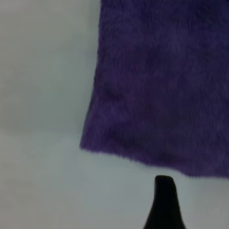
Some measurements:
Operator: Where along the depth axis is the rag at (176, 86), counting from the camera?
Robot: 7.1in
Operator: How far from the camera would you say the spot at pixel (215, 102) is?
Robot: 7.1in
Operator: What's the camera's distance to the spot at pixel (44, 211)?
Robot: 8.7in
